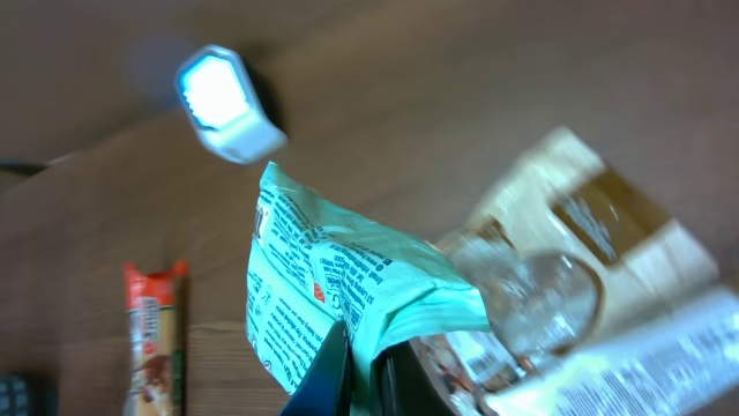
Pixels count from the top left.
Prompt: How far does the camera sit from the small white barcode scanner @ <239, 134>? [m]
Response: Roughly 0.48 m.

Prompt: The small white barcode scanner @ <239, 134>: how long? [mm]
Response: It measures roughly 153 mm.

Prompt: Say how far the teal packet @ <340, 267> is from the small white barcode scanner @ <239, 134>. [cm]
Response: Looks like 42 cm.

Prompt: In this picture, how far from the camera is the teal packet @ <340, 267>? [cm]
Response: 10 cm from the camera.

